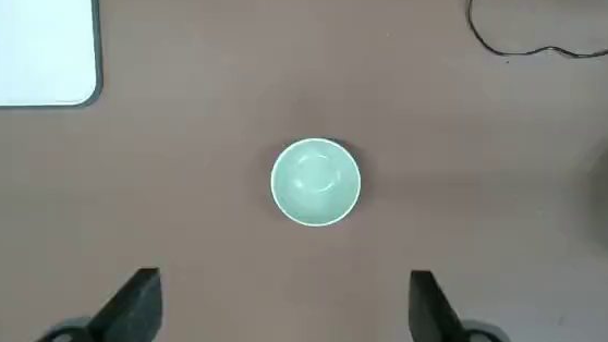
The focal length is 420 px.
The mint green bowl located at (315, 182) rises 3.8 cm from the table.
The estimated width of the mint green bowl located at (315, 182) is 12.4 cm.
